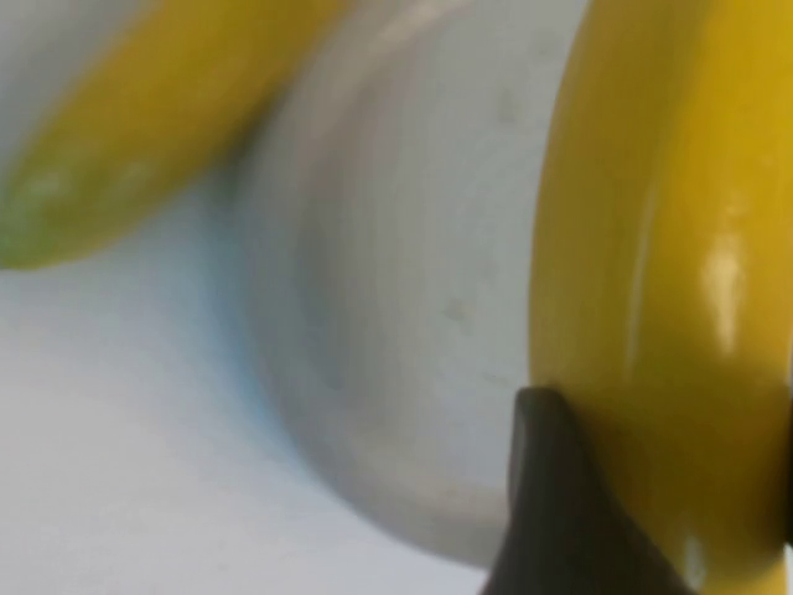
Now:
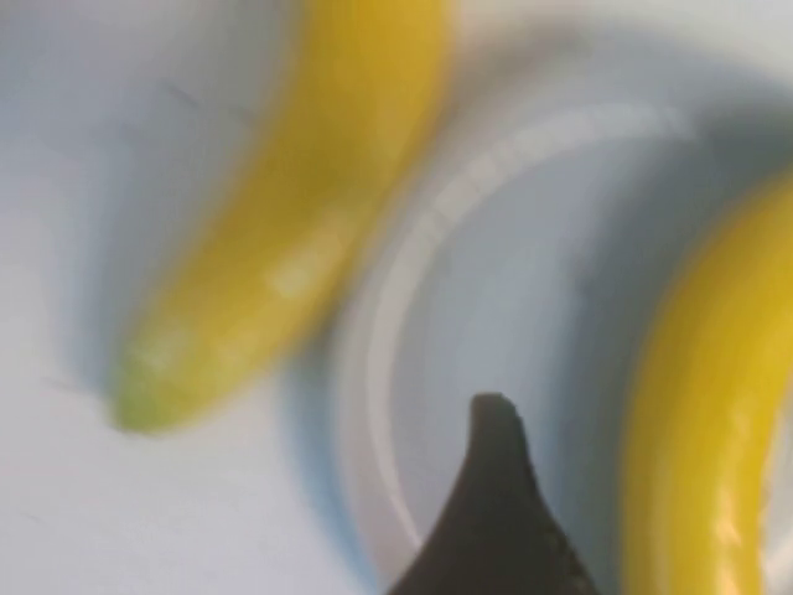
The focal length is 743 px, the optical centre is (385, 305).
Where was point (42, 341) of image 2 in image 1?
out of view
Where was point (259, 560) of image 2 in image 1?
[210, 457]
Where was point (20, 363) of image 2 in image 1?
out of view
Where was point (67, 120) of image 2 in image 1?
out of view
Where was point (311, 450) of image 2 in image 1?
[262, 336]
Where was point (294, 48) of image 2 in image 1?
out of view
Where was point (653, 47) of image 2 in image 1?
out of view
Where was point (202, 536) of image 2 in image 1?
[149, 431]
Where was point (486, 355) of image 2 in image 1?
[436, 241]
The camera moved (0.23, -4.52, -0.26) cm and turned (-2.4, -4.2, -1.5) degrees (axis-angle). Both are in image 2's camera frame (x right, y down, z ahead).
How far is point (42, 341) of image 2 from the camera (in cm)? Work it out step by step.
Same point in image 1: out of view, so can't triangulate
Depth ~ 21.2 cm
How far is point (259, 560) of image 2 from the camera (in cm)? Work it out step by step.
Same point in image 1: (210, 457)
Lens distortion: small
Without the rotation = (210, 457) rotated by (2.4, 4.2, 1.5) degrees = (264, 419)
Shift in y = 419 - 560 = -141 px
Pixels from centre = 419 - 305 = 114 px
Depth = (focal length * move down - pixels from centre * move ahead) / shift = (743 * (-4.52) - 114 * (-0.26)) / (-141) = (-3358.36 - (-29.64)) / (-141) = -3328.72 / (-141) = 23.6 cm
